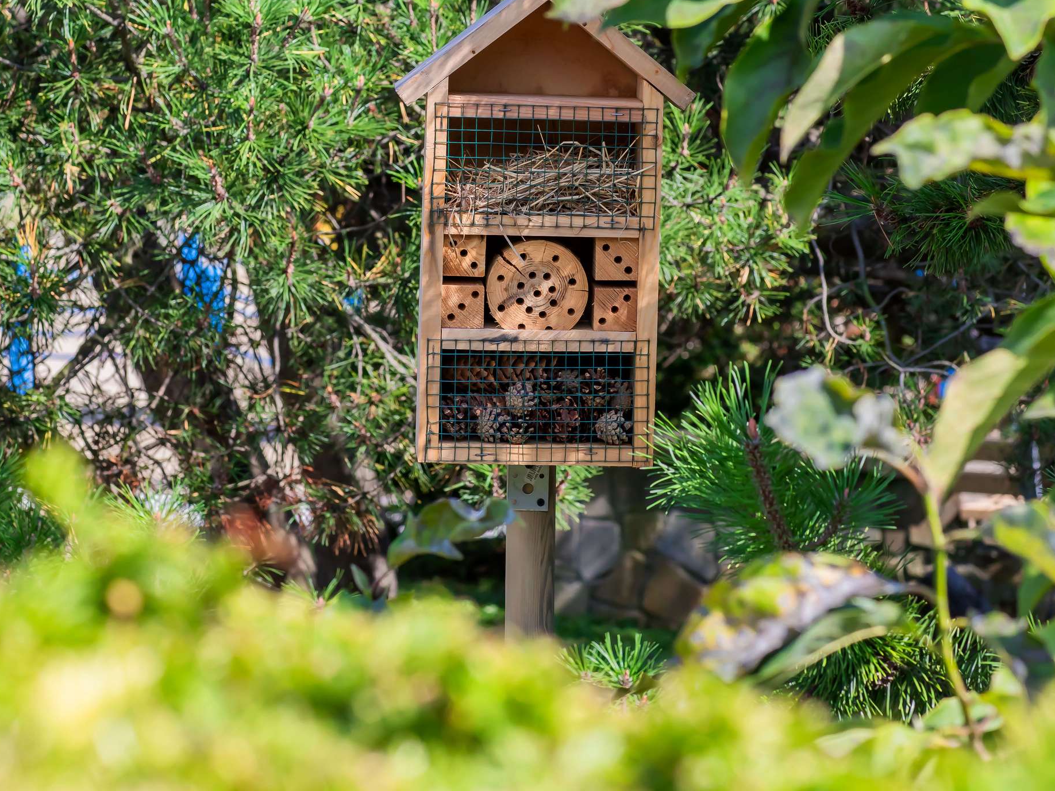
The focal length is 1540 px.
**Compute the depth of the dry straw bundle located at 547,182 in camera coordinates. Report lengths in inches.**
Roughly 65.3in

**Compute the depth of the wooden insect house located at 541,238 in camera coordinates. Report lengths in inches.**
Roughly 67.1in

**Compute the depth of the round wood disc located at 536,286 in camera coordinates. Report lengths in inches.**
Roughly 66.7in

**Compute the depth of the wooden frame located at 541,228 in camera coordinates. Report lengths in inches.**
Roughly 64.8in

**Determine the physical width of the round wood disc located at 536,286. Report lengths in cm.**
Roughly 11.2cm

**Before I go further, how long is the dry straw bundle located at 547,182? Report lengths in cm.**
Roughly 21.8cm

